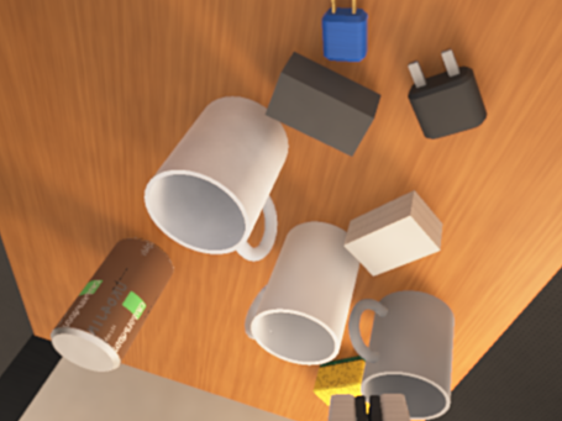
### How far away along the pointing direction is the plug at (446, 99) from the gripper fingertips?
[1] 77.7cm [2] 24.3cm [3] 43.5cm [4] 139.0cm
2

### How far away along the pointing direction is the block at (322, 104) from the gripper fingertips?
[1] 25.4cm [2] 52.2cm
1

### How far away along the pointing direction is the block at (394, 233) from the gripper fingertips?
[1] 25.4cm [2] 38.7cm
1

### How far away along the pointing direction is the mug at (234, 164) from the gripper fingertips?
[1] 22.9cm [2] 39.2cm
1

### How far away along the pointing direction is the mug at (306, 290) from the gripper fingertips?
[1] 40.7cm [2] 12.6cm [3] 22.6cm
3

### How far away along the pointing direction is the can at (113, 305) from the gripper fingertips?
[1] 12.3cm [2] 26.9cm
2

